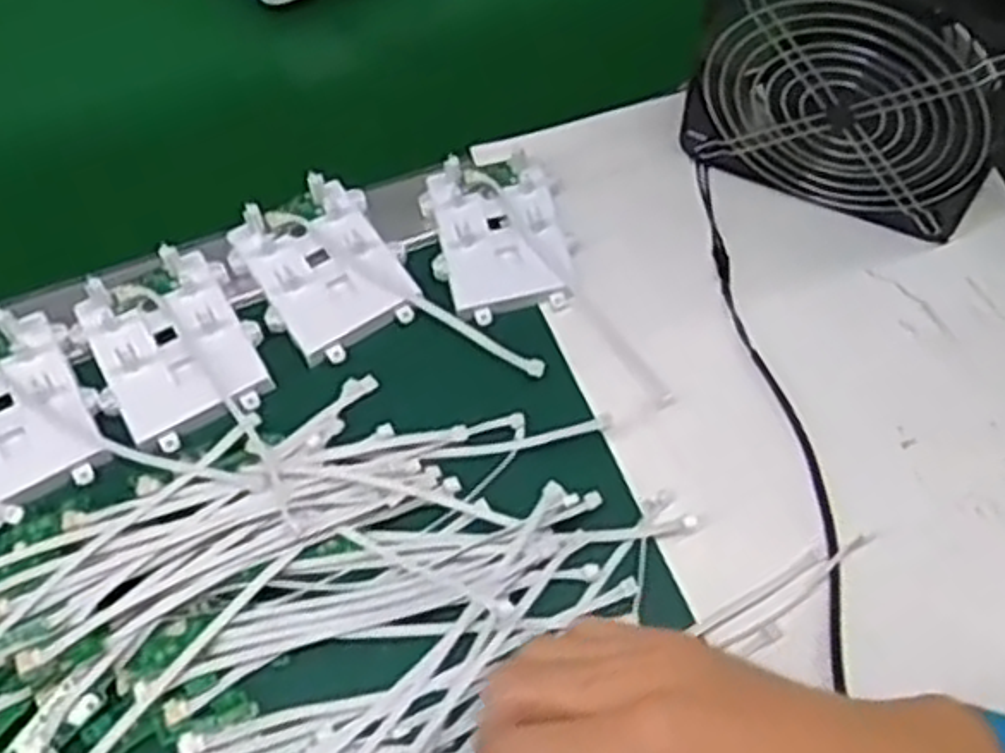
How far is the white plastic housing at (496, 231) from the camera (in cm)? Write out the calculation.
Edge pixels: (449, 157), (489, 322)
Real size ≈ 8.5 cm
Size in pixels = √((489 − 449)² + (322 − 157)²) = 170 px
Focal length ≈ 1060 px
Distance from the camera = focal length × real size / size in pixels = 1060 × 8.5 / 170 = 53.0 cm
